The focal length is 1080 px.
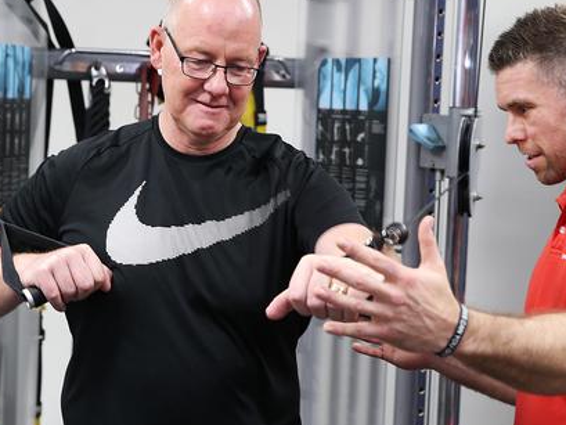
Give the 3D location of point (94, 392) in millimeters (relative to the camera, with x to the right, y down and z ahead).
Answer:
(-305, 292, 1759)

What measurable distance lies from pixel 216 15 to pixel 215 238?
355mm

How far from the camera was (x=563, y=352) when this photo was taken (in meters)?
1.30

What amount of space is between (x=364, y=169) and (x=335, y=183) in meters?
0.86

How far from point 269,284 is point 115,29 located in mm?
2156

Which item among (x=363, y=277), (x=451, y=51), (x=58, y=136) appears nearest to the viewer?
(x=363, y=277)

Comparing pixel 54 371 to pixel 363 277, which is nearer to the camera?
pixel 363 277

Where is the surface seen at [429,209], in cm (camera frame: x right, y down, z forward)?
(33, -1, 243)

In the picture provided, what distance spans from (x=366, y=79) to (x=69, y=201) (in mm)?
1026

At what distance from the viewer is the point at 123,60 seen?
9.03 ft

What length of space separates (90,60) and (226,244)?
3.95ft

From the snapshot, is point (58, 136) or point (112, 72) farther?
point (58, 136)

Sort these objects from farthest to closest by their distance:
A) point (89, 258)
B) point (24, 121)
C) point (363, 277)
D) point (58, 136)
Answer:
1. point (58, 136)
2. point (24, 121)
3. point (89, 258)
4. point (363, 277)

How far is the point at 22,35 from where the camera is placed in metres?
2.87

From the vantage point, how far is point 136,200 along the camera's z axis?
5.83ft

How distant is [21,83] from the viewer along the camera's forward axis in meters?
2.85

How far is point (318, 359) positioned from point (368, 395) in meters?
0.17

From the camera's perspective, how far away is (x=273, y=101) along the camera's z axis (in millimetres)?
3739

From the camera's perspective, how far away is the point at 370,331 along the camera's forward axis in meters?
1.22

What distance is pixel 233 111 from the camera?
1.76 m

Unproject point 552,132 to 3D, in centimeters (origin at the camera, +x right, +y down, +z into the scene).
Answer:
(48, -14, 191)

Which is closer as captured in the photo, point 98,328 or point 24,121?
point 98,328

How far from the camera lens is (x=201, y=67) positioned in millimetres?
1729
